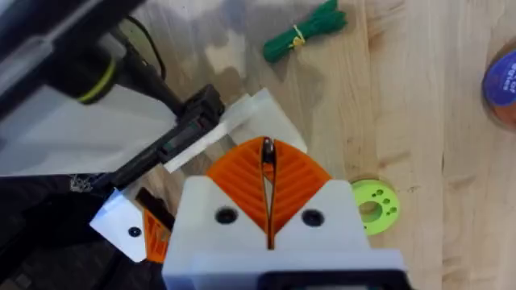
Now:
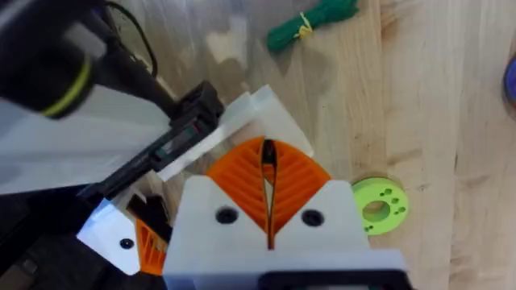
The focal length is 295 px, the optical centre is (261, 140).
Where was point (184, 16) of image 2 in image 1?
[187, 29]
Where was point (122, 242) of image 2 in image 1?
[130, 230]
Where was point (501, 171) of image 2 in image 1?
[485, 173]
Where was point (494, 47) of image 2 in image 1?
[472, 56]
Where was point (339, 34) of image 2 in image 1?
[329, 44]
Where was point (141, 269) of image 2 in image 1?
[147, 257]
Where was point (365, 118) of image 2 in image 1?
[356, 122]
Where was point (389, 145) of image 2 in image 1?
[379, 148]
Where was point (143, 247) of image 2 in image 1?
[149, 236]
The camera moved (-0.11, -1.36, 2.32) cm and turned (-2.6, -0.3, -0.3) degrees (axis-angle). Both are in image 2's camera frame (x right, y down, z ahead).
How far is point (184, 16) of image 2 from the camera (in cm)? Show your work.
Match in image 1: (187, 29)
Lens distortion: small
Corrected for the turn = (187, 29) rotated by (2.6, 0.3, 0.3) degrees = (188, 13)
Parallax in x = 188 - 184 = 4 px, too small to triangulate
Depth by eye: about 32.6 cm
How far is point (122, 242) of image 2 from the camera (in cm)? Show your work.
Match in image 1: (130, 230)
Lens distortion: small
Corrected for the turn = (130, 230) rotated by (2.6, 0.3, 0.3) degrees = (133, 215)
Parallax in y = 215 - 242 = -27 px
Pixels from centre = 215 - 140 = 75 px
Depth = (focal length * move down - pixels from centre * move ahead) / parallax = (295 * (-1.36) - 75 * 2.32) / (-27) = (-401.2 - 174) / (-27) = -575.2 / (-27) = 21.3 cm
